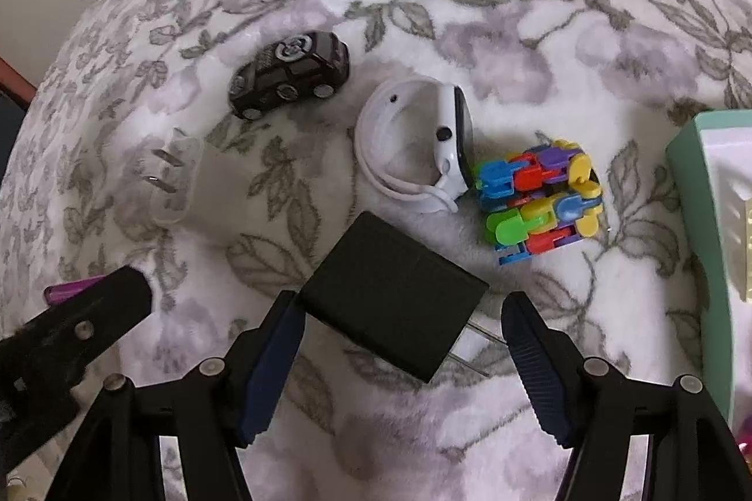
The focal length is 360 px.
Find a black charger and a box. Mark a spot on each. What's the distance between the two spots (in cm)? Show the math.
Black charger: at (393, 311), depth ≈ 11.0 cm
Box: at (691, 155), depth ≈ 10.8 cm
Gap across the image ≈ 13.3 cm
Depth gap = 11.0 − 10.8 = 0.2 cm
Total distance = √(gap across the image² + depth gap²) = √(13.3² + 0.2²) = 13.3 cm
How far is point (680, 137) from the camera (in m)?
0.12
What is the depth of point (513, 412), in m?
0.12
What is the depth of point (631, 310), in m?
0.12
